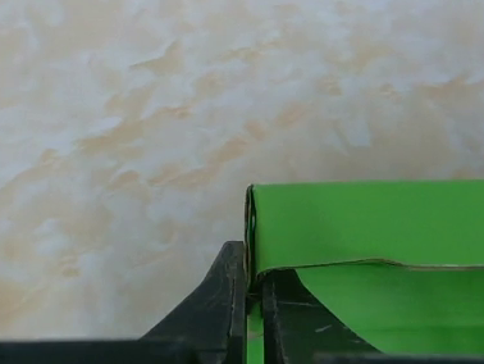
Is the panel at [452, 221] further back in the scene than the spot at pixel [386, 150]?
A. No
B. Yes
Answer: A
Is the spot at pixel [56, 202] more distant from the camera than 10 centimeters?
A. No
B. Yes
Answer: B
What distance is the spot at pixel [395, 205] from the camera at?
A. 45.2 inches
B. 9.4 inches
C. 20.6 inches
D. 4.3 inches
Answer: D
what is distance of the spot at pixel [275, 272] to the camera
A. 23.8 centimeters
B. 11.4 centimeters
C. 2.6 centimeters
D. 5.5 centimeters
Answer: B
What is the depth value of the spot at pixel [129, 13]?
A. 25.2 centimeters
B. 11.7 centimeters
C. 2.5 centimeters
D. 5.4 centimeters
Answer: A
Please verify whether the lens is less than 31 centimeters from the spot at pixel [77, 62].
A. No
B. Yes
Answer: B
